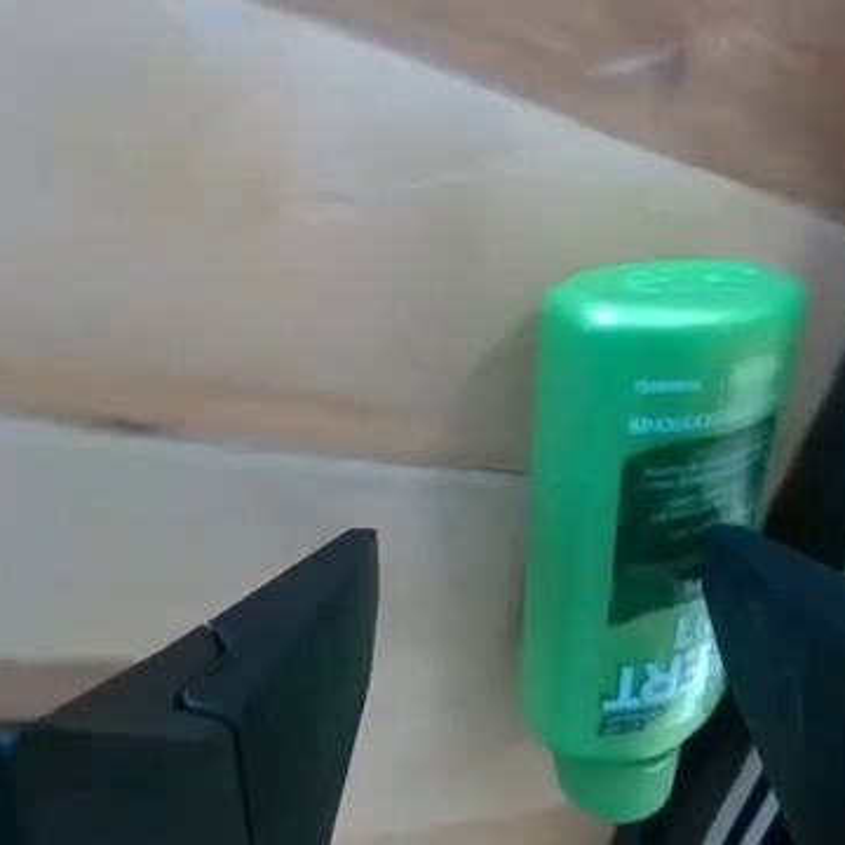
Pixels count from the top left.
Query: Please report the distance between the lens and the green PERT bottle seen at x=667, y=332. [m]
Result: 0.095 m.
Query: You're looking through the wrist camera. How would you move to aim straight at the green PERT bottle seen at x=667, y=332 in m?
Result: Right: 0.013 m and up: 0.033 m.
